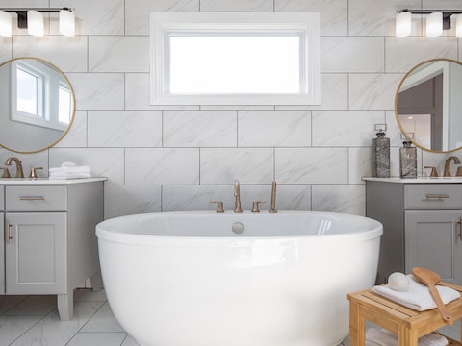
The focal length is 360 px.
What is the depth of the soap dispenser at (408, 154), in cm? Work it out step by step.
Edges: (405, 135), (405, 177)
True span: about 30.3 cm
Span in the image = 177 - 135 = 42 px
Distance = focal length * true span / span in the image = 360 * 30.3 / 42 = 259.7 cm
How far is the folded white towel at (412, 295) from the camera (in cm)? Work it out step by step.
Edges: (372, 288), (460, 296)
True span: about 34.4 cm
Span in the image = sqrt((460 - 372)^2 + (296 - 288)^2) = 88 px
Distance = focal length * true span / span in the image = 360 * 34.4 / 88 = 140.7 cm
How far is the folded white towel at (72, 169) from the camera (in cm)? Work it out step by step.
Edges: (49, 169), (91, 169)
True span: about 27.3 cm
Span in the image = 91 - 49 = 42 px
Distance = focal length * true span / span in the image = 360 * 27.3 / 42 = 234.0 cm
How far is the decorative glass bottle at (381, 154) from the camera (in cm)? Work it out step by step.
Edges: (380, 123), (380, 177)
True span: about 39.3 cm
Span in the image = 177 - 123 = 54 px
Distance = focal length * true span / span in the image = 360 * 39.3 / 54 = 262.0 cm
